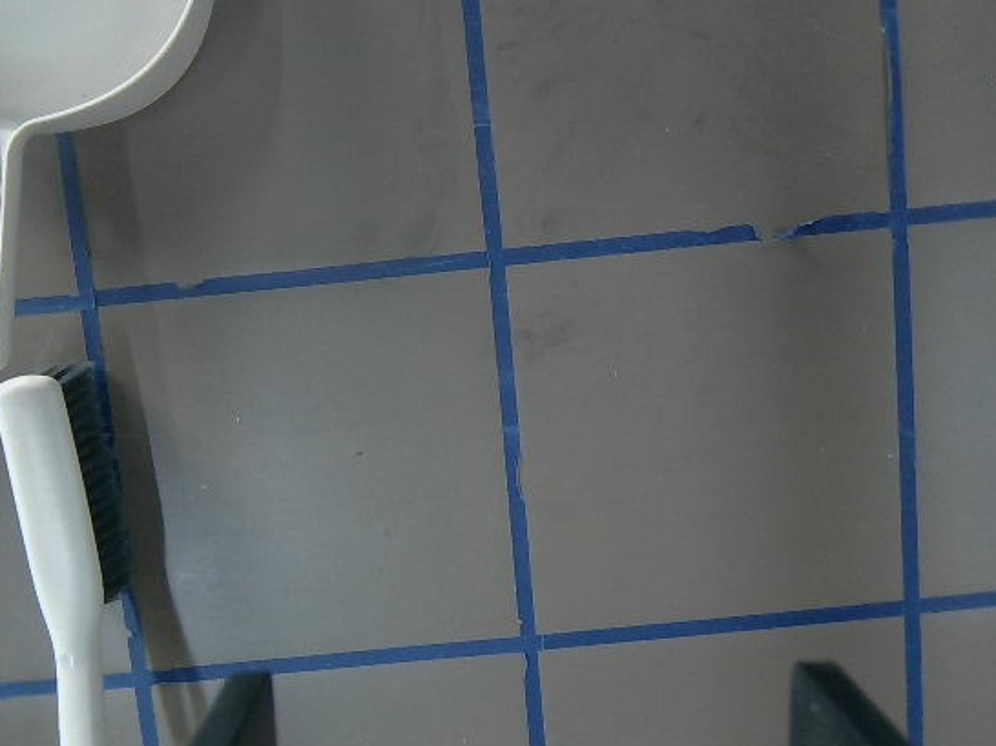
How big is the sideways gap from the hand to the white brush located at column 51, row 542, and which way in millimeters? Count right as positive.
-239
How far must you still advance to be level with the white brush located at column 51, row 542 in millimeters?
298
